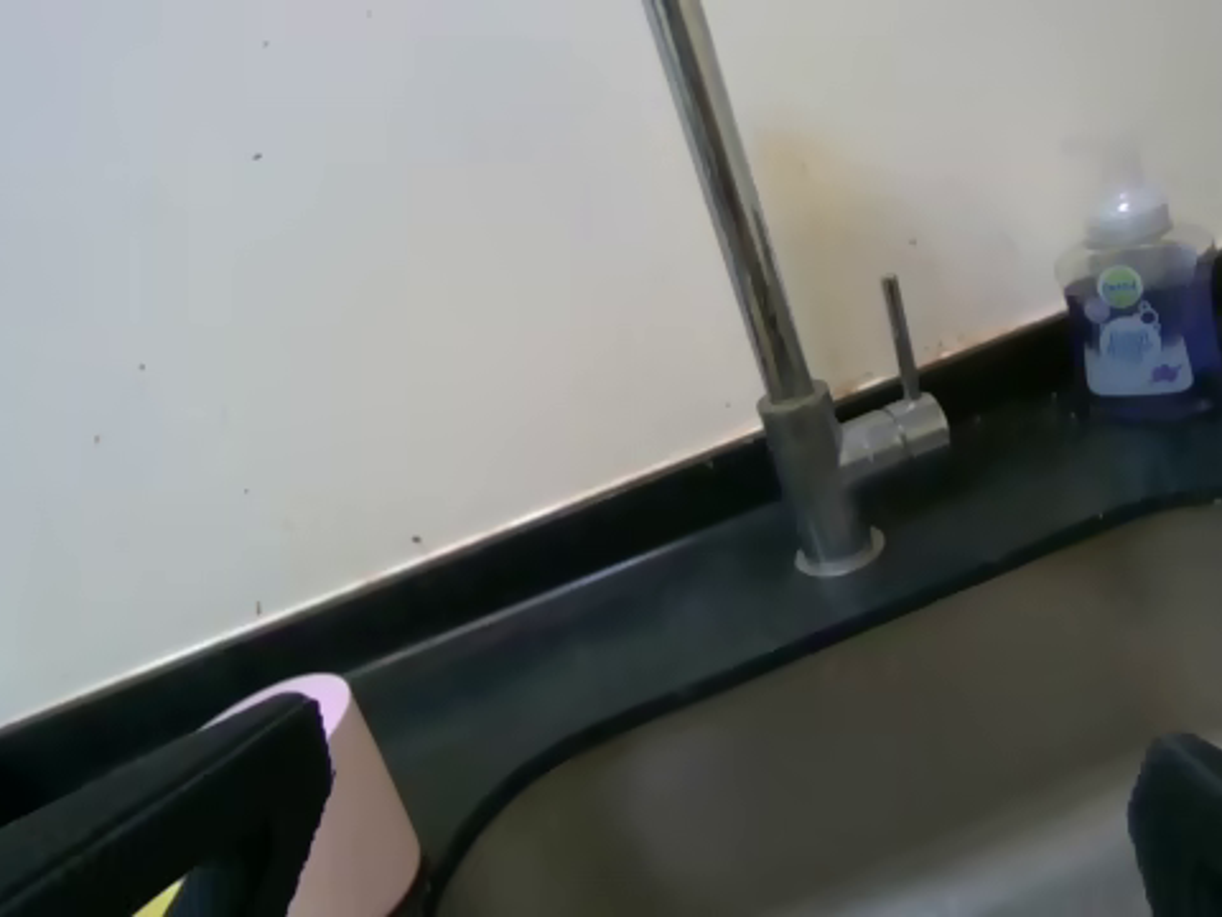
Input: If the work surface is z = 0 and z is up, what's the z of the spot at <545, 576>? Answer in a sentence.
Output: It's 1.6 cm up.
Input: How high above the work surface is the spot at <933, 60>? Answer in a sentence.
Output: Its height is 21.9 cm.
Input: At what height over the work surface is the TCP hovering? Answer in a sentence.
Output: The drop is 17.6 cm.
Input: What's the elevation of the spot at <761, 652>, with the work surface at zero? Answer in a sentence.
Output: Its height is 0.0 cm.
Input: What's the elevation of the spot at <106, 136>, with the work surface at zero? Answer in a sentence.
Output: It's 31.7 cm up.
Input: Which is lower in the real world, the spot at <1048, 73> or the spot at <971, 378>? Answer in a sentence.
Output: The spot at <971, 378> is lower.
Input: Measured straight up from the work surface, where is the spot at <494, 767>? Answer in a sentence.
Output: It's 0.0 cm up.
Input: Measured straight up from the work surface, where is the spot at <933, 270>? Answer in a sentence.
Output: It's 10.2 cm up.
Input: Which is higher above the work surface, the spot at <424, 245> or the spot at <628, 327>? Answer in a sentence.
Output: It's the spot at <424, 245>.
